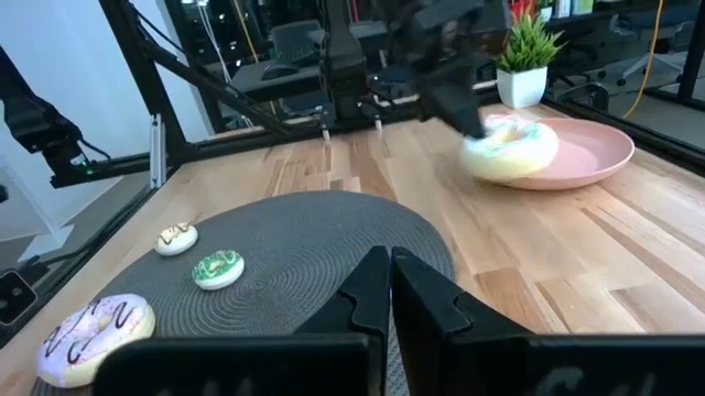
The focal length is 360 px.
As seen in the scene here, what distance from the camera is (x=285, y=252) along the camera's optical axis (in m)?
0.397

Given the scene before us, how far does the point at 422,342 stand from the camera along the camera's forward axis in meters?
0.071

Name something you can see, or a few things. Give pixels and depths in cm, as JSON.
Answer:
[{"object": "pink plate", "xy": [584, 154], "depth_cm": 46.1}]

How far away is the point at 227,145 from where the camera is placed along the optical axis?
76.0cm

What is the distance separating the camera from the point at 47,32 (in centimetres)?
227.5

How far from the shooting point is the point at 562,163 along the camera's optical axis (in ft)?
1.491

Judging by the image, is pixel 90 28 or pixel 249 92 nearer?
pixel 249 92

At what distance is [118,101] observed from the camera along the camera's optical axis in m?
2.719

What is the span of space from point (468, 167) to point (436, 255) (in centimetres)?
15.5

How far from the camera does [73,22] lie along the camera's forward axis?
2426mm

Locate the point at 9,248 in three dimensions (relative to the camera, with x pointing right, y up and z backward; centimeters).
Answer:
(-222.4, -31.3, -226.4)

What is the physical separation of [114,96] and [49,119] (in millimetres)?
2418

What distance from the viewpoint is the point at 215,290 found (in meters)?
0.359

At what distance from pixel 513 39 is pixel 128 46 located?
27.32 inches

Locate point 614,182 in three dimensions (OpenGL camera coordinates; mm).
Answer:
(290, 19, -402)

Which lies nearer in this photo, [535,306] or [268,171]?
[535,306]

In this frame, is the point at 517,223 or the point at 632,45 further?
the point at 632,45

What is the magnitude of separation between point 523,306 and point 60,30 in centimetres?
317.6
